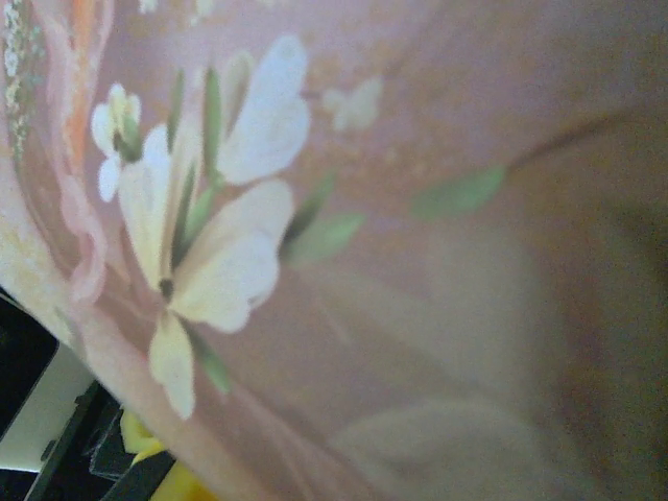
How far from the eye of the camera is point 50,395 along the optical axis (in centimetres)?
13.8

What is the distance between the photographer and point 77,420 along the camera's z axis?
0.442ft

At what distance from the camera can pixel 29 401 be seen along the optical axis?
13.3 centimetres

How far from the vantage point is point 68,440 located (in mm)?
130

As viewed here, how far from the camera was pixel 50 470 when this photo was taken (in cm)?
12.6

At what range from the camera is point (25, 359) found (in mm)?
128

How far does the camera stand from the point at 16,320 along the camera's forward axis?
12.4 centimetres

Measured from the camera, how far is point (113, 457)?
0.389 feet
